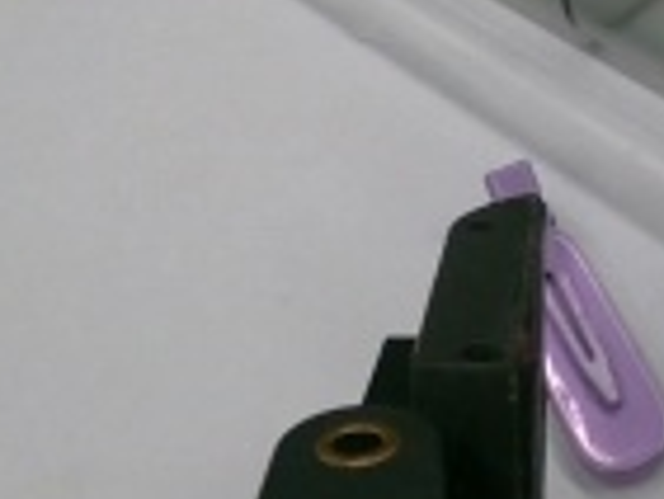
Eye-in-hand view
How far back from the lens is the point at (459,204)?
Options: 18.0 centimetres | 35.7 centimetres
18.0 centimetres

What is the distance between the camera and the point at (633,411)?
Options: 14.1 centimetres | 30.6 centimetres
14.1 centimetres

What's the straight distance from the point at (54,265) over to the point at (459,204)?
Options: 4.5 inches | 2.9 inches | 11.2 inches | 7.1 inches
2.9 inches

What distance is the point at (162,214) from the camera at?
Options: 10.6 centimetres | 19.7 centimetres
19.7 centimetres

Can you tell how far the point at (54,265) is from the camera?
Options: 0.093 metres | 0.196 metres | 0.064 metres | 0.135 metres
0.196 metres

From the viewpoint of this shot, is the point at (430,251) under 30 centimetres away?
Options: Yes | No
Yes

